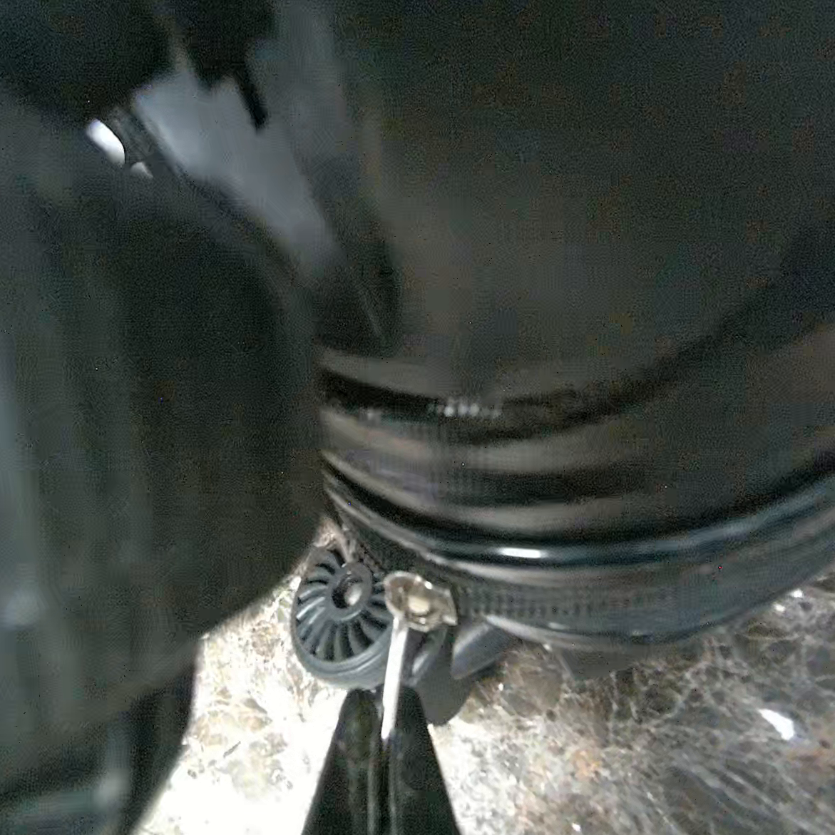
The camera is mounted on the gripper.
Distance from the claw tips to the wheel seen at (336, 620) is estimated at 0.076 meters.
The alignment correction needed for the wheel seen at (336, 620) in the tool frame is 0.014 meters left and 0.044 meters down.
